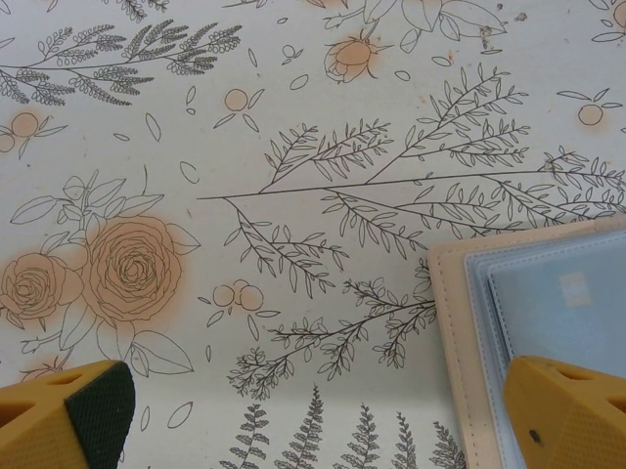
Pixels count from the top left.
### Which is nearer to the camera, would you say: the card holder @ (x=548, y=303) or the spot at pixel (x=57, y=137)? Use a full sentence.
From the camera's viewpoint, the closer of the card holder @ (x=548, y=303) and the spot at pixel (x=57, y=137) is the card holder @ (x=548, y=303).

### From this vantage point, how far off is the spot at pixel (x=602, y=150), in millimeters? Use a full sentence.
The camera sees the spot at pixel (x=602, y=150) at a depth of 138mm.

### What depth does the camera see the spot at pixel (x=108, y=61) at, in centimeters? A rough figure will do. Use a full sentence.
The estimated depth of the spot at pixel (x=108, y=61) from the camera is 16cm.

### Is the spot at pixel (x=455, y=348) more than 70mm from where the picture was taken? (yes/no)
yes

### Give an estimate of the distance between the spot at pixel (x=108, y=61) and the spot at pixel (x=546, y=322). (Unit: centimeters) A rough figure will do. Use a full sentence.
distance from the spot at pixel (x=108, y=61) to the spot at pixel (x=546, y=322) is roughly 20cm

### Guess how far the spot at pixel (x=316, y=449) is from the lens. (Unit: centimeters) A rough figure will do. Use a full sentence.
The distance from the camera to the spot at pixel (x=316, y=449) is 14cm.

